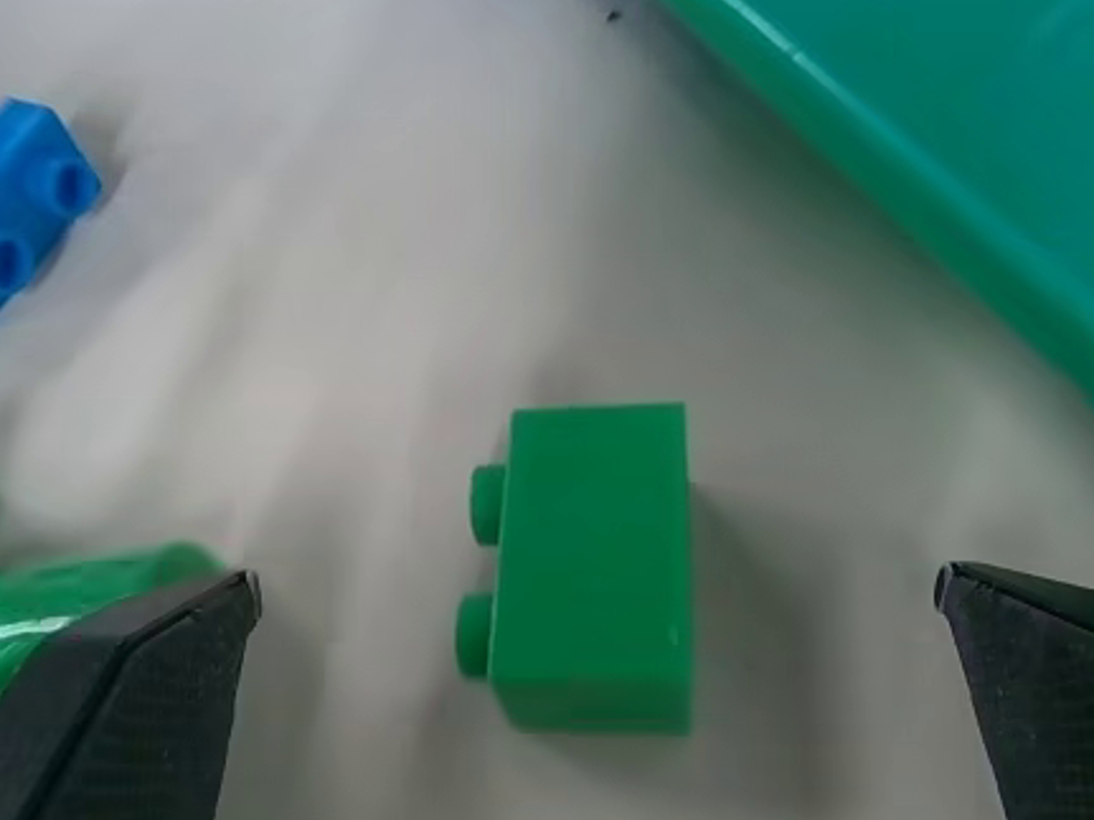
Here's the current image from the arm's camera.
From the lens, the large green block near (582, 633) is about 4 inches away.
